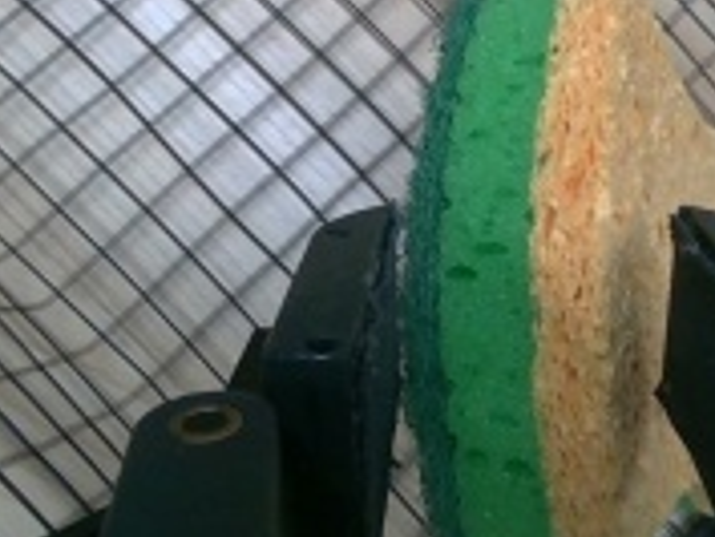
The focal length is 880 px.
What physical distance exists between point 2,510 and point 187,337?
0.049 meters

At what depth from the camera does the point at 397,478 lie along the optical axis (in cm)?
18.7

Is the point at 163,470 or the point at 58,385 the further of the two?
the point at 58,385

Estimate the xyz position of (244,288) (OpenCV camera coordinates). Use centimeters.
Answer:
(-2.3, 0.4, 19.3)

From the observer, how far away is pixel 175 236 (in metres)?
0.194

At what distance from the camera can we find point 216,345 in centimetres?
19.1

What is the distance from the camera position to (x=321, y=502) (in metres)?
0.078

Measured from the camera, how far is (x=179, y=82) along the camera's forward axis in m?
0.198

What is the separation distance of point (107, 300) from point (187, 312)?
0.055 ft

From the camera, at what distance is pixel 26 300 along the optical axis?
0.630ft

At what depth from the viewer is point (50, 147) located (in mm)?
196

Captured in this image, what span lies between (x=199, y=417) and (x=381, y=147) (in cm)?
12.9

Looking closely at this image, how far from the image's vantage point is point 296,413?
7.6 centimetres

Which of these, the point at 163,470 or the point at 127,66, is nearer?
the point at 163,470

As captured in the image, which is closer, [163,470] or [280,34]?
[163,470]

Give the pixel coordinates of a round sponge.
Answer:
(559, 284)

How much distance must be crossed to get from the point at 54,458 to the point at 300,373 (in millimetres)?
131

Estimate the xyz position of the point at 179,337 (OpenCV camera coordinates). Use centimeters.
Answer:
(-3.6, 1.4, 19.1)
